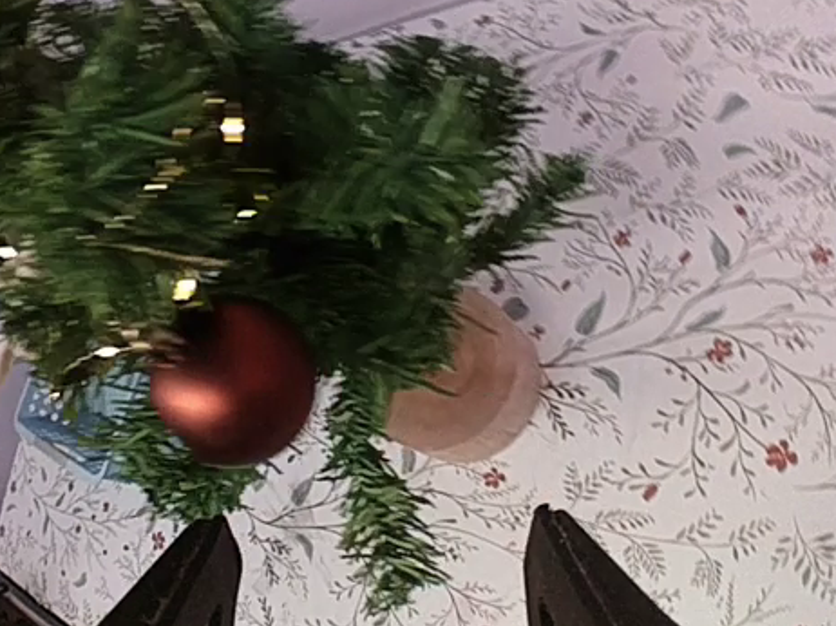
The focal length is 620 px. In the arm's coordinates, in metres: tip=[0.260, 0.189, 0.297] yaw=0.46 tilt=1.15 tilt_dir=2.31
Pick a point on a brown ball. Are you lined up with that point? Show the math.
Brown ball: at (236, 397)
Spot straight below the gripper: (646, 567)
Error right in the image ≈ -0.047 m
Error up in the image ≈ 0.040 m
Image right, in the arm's axes = (cos(yaw), sin(yaw)) = (cos(0.46), sin(0.46)) = (0.896, 0.444)
Image up, in the arm's axes = (-sin(yaw), cos(yaw)) = (-0.444, 0.896)
Move = error right · image right + error up · image up = -0.047 · (0.896, 0.444) + 0.040 · (-0.444, 0.896) = (-0.060, 0.015) m
Goal = tip + move = (0.260, 0.189) + (-0.060, 0.015) = (0.200, 0.204) m
Length of the move = √((-0.060)² + 0.015²) = 0.062 m
Lined up (within 0.02 m)? 0.062 ≥ 0.02, so no
